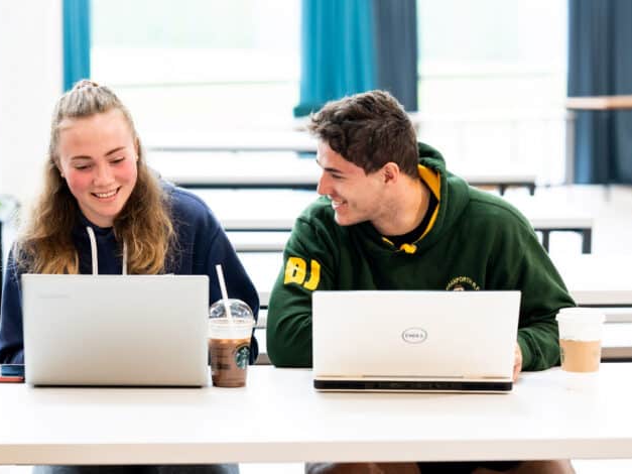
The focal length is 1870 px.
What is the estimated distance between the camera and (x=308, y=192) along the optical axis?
7.70 meters

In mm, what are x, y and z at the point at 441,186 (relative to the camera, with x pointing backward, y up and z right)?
(-3625, 99, 244)

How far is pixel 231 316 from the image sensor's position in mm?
3092

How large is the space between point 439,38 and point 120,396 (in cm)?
1073

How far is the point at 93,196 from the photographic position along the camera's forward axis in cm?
362

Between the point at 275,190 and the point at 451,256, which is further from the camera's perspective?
the point at 275,190

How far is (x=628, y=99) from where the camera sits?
41.8 feet

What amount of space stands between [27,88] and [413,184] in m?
7.09

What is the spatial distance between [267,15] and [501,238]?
974 cm

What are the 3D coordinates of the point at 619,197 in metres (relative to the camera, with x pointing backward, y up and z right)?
(-13.03, 0.28, 2.12)

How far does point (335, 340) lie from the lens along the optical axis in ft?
9.60

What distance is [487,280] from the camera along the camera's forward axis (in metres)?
3.68

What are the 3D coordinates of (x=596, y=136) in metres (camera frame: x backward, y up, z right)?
(-13.74, 0.74, 2.06)

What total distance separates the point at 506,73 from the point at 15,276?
10.5 meters

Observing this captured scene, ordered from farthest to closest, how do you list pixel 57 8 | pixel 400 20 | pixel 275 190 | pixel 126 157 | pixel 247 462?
pixel 400 20 → pixel 57 8 → pixel 275 190 → pixel 126 157 → pixel 247 462

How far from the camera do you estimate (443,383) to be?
299 cm

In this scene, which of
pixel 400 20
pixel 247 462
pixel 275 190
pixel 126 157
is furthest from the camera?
pixel 400 20

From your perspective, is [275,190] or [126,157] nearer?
[126,157]

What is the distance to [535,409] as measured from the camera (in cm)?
288

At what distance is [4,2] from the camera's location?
1032 cm

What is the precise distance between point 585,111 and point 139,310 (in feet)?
36.0

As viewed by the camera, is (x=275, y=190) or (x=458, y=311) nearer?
(x=458, y=311)

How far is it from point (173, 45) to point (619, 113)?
10.9 feet
